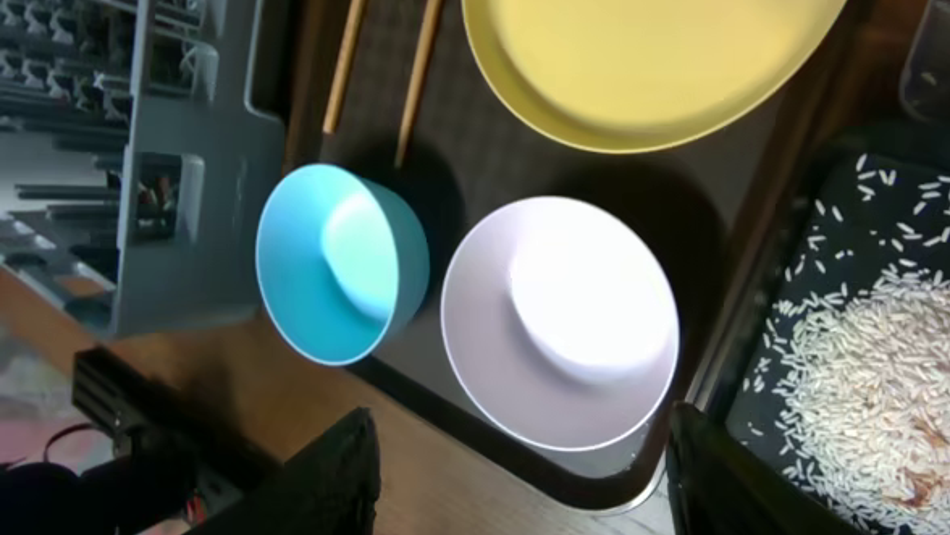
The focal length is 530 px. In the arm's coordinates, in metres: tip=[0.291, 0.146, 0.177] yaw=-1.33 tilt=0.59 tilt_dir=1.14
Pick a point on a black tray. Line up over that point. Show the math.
Black tray: pixel (924, 151)
Where the gripper would land: (688, 306)
Error right in the image ≈ 0.091 m
Error up in the image ≈ 0.071 m
Image right, in the arm's axes = (cos(yaw), sin(yaw)) = (cos(-1.33), sin(-1.33)) = (0.238, -0.971)
Image up, in the arm's axes = (-sin(yaw), cos(yaw)) = (0.971, 0.238)
Move = error right × image right + error up × image up = 0.091 × (0.238, -0.971) + 0.071 × (0.971, 0.238) = (0.091, -0.071) m
New position = tip + move = (0.291, 0.146) + (0.091, -0.071) = (0.382, 0.075) m
Length of the move = √(0.091² + (-0.071)²) = 0.115 m
Lined up before the move (within 0.02 m)? 0.115 ≥ 0.02, so no
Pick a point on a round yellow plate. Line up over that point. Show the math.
Round yellow plate: pixel (630, 57)
Where the gripper would land: (688, 306)
Error right in the image ≈ -0.031 m
Error up in the image ≈ 0.124 m
Image right, in the arm's axes = (cos(yaw), sin(yaw)) = (cos(-1.33), sin(-1.33)) = (0.238, -0.971)
Image up, in the arm's axes = (-sin(yaw), cos(yaw)) = (0.971, 0.238)
Move = error right × image right + error up × image up = -0.031 × (0.238, -0.971) + 0.124 × (0.971, 0.238) = (0.113, 0.060) m
New position = tip + move = (0.291, 0.146) + (0.113, 0.060) = (0.404, 0.206) m
Length of the move = √(0.113² + 0.060²) = 0.128 m
Lined up before the move (within 0.02 m)? 0.128 ≥ 0.02, so no
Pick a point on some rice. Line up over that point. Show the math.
Rice: pixel (907, 383)
Where the gripper would land: (688, 306)
Error right in the image ≈ 0.089 m
Error up in the image ≈ -0.024 m
Image right, in the arm's axes = (cos(yaw), sin(yaw)) = (cos(-1.33), sin(-1.33)) = (0.238, -0.971)
Image up, in the arm's axes = (-sin(yaw), cos(yaw)) = (0.971, 0.238)
Move = error right × image right + error up × image up = 0.089 × (0.238, -0.971) + (-0.024) × (0.971, 0.238) = (-0.002, -0.092) m
New position = tip + move = (0.291, 0.146) + (-0.002, -0.092) = (0.289, 0.054) m
Length of the move = √((-0.002)² + (-0.092)²) = 0.092 m
Lined up before the move (within 0.02 m)? 0.092 ≥ 0.02, so no
